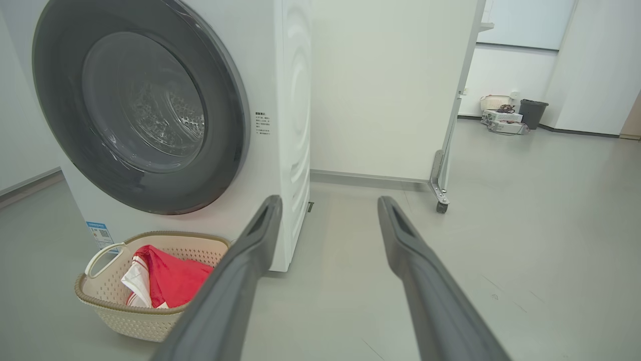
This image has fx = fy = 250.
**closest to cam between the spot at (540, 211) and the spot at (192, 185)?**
the spot at (192, 185)

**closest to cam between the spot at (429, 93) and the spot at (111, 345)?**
the spot at (111, 345)

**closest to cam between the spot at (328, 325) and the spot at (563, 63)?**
the spot at (328, 325)

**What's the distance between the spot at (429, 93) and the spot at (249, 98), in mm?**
761 mm

